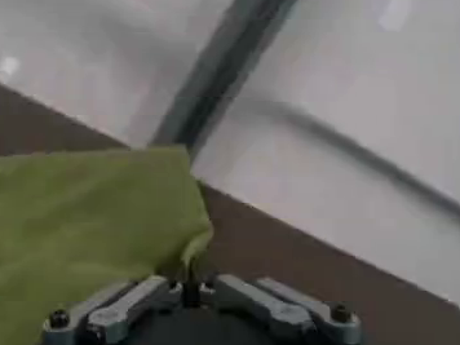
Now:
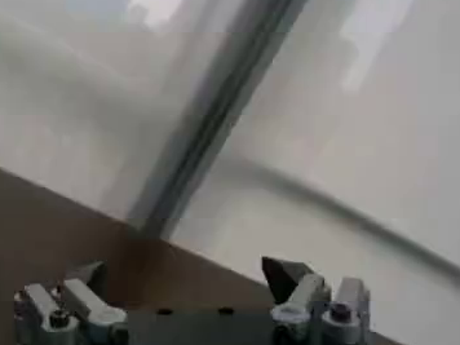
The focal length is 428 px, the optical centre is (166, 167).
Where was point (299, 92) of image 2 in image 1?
[329, 29]
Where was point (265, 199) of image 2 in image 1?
[284, 138]
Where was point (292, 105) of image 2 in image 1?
[321, 42]
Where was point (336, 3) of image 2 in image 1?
out of view
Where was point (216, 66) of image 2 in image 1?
out of view
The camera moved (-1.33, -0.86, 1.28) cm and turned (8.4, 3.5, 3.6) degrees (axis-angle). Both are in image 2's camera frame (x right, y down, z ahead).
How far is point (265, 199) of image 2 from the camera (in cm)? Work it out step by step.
Same point in image 1: (284, 138)
Lens distortion: small
With the camera's turn undone = (284, 138) rotated by (-8.4, -3.5, -3.6) degrees = (256, 194)
Shift in x = 256 − 265 = -9 px, too small to triangulate
Depth ≈ 84.1 cm
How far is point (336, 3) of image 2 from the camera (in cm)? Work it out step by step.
Same point in image 1: out of view, so can't triangulate
Depth ≈ 71.8 cm
